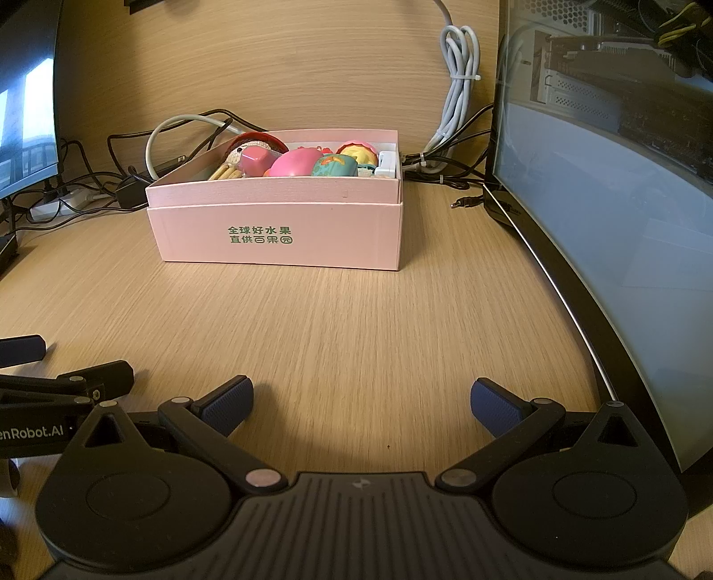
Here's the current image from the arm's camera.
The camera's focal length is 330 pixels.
**Question:** Where along the depth axis is the open computer case at (x=602, y=67), counting from the camera? [cm] Tell me briefly.
**Answer:** I'd say 12.2 centimetres.

**Question:** Depth order question: does the spot at pixel (x=257, y=116) come after the spot at pixel (x=161, y=242) going away from the camera? Yes or no?
**Answer:** Yes.

**Question:** Distance of the spot at pixel (x=311, y=279) from the lens? [cm] Tell me briefly.
**Answer:** 21.7 centimetres or so.

**Question:** Check if the spot at pixel (x=323, y=321) is closer to camera than the spot at pixel (x=106, y=202). Yes or no?
**Answer:** Yes.

**Question:** Where along the depth axis is the spot at pixel (x=433, y=211), counting from the camera? [cm] Tell me briefly.
**Answer:** The depth is 31.0 centimetres.

**Question:** What is the distance between the camera and the spot at pixel (x=444, y=274)? [cm] Tell me briefly.
**Answer:** 22.4 centimetres from the camera.

